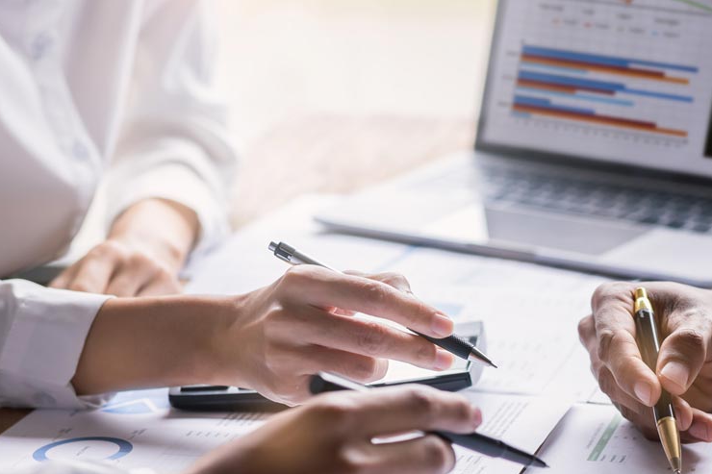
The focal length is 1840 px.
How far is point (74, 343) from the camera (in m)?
1.21
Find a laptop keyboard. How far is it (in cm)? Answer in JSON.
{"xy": [636, 204], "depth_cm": 158.5}
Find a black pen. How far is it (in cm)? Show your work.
Position in the image: (449, 436)
Opposite edges: (310, 379), (546, 466)
Size in pixels = sqrt((546 - 310)^2 + (466 - 379)^2) = 252 px
Physical size: about 14.5 cm
Depth = focal length * physical size / size in pixels = 1840 * 14.5 / 252 = 105.9 cm
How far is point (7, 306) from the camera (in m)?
1.22
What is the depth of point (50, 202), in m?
1.41
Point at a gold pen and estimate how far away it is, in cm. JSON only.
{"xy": [650, 357], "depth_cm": 118.8}
